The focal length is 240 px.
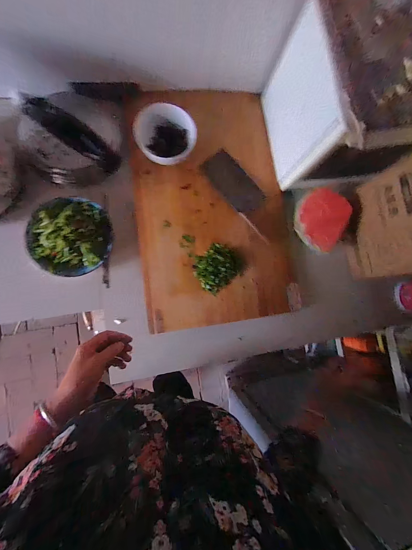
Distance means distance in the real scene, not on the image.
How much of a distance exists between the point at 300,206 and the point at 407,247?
26.3 centimetres

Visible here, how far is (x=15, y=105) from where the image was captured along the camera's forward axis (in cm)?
62.1

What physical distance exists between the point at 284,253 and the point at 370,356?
0.533 metres

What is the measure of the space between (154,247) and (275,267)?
340 millimetres

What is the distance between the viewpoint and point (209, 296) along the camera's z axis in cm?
62.7

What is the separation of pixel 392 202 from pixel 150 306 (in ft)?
2.126

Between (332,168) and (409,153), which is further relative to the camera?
(332,168)

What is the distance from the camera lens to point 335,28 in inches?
17.94

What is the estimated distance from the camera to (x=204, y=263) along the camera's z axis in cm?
62.1

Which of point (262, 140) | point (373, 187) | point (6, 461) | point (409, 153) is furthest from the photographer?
point (262, 140)

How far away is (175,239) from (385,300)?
2.436 ft

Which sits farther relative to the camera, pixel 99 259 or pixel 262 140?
pixel 262 140

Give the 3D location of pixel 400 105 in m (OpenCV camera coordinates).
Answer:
(0.380, -0.330, 0.458)

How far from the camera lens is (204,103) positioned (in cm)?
68.6

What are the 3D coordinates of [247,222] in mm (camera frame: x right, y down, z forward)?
(119, -148, 669)

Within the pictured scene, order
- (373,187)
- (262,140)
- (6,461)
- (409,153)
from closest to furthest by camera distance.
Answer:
(6,461)
(409,153)
(373,187)
(262,140)

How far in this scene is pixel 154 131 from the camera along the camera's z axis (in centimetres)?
60.0

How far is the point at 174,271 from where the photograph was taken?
621 mm

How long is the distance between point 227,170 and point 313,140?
9.12 inches

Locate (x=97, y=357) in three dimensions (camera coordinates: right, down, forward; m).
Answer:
(-0.183, 0.139, 0.396)

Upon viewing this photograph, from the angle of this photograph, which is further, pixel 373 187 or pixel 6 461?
pixel 373 187

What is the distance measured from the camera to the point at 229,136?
2.286 ft

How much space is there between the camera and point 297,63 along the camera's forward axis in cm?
55.3
